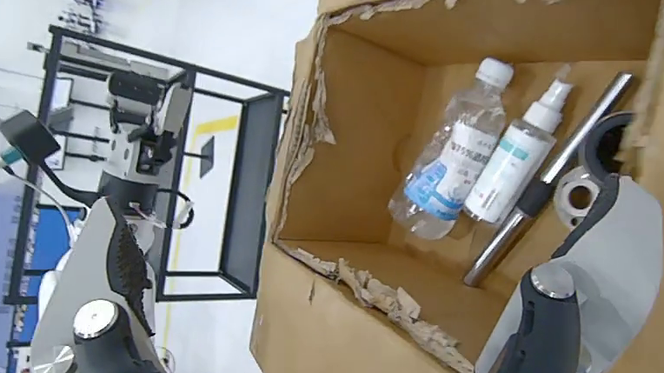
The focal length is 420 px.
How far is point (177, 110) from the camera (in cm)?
42.0
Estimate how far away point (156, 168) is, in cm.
42.7
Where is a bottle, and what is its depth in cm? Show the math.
Pixel: (426, 205)
Edges: (410, 231), (510, 66)
Span in the image = √((510 − 410)² + (231 − 66)²) = 193 px
Real span ≈ 18.6 cm
Depth = focal length × real span / span in the image = 420 × 18.6 / 193 = 40.5 cm
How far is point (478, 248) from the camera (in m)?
0.407
